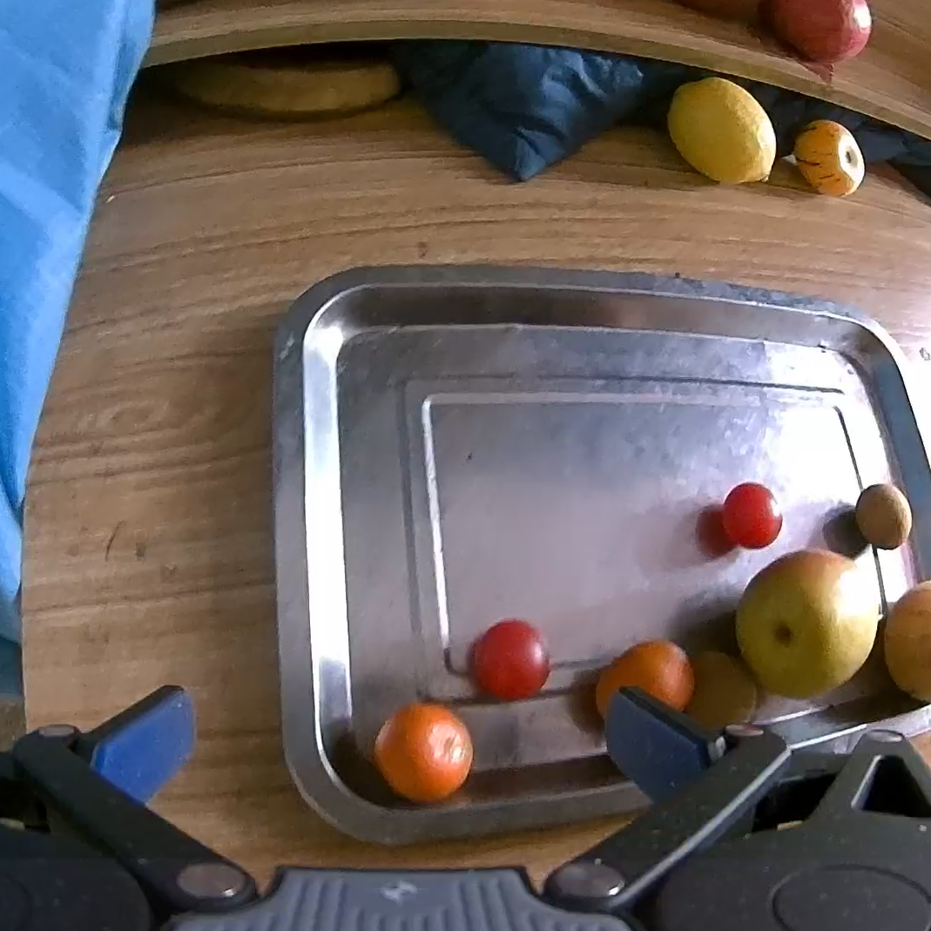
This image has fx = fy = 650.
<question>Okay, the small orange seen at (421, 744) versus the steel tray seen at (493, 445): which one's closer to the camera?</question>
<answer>The small orange.</answer>
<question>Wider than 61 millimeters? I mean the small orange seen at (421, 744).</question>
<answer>No.</answer>
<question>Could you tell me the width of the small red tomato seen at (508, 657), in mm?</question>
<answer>Approx. 24 millimeters.</answer>
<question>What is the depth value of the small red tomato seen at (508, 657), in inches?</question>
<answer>Approx. 7.6 inches.</answer>
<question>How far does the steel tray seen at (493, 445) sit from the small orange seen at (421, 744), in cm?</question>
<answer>Approx. 11.0 centimeters.</answer>
